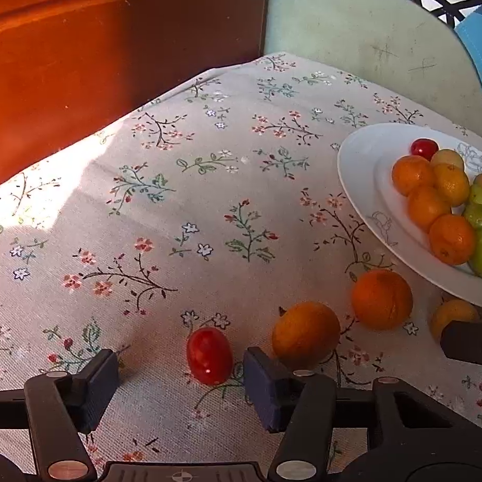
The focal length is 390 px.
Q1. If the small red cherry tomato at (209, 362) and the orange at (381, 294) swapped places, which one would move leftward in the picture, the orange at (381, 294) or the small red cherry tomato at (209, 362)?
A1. the orange

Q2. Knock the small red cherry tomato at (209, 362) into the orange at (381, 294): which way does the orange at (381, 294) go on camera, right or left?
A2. right

